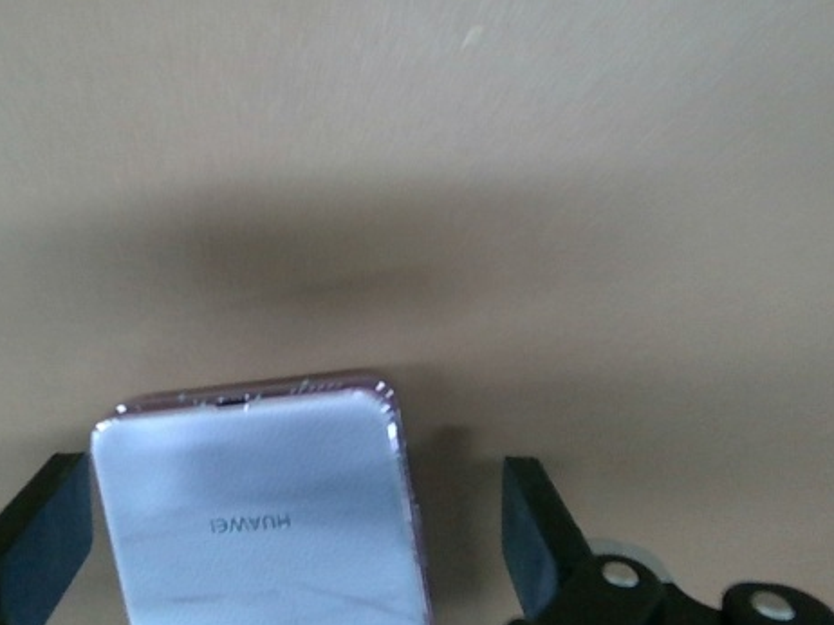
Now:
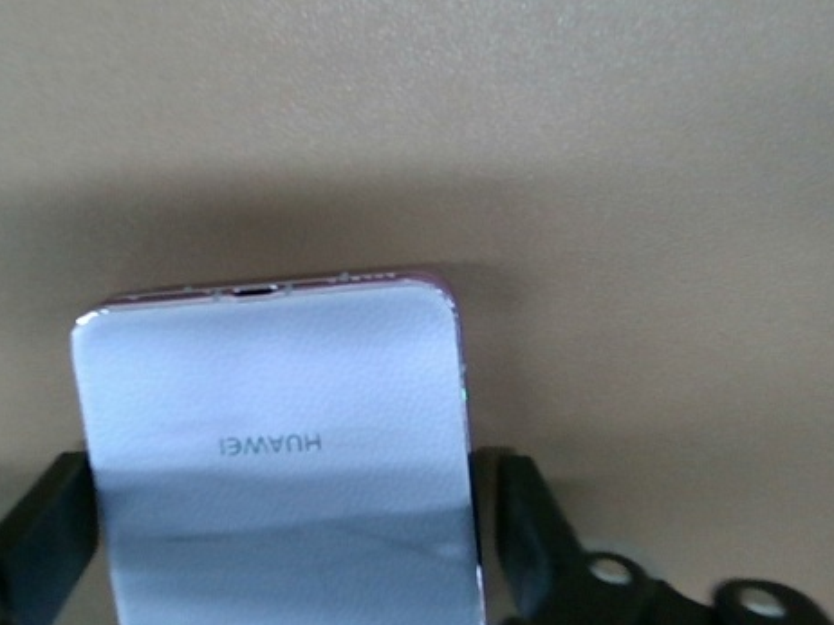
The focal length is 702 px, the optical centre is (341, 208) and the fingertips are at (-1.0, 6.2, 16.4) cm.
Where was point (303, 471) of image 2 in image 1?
[277, 544]
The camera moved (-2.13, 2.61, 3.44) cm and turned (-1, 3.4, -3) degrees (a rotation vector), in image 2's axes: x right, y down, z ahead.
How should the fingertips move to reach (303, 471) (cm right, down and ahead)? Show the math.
Match in image 1: (277, 544)
Lens distortion: small
Without the rotation = (277, 544) rotated by (1, -3.4, 3) degrees = (218, 527)
Shift in x = 218 - 303 = -85 px
Pixels from centre = 218 - 341 = -123 px
Depth = (focal length * move right - pixels from centre * move ahead) / shift = (702 * (-2.13) - (-123) * 3.44) / (-85) = (-1495.26 - (-423.12)) / (-85) = -1072.14 / (-85) = 12.6 cm
Right of the camera = (x - centre x) * depth / focal length = (303 - 341) * 12.6 / 702 = -0.7 cm
Down from the camera = (y - centre y) * depth / focal length = (471 - 208) * 12.6 / 702 = 4.7 cm
Offset = (right, down, depth) - fingertips = (-0.7, 4.7, 12.6) - (-1.0, 6.2, 16.4) = (0.3, -1.5, -3.8) cm
Between the fingers? maybe
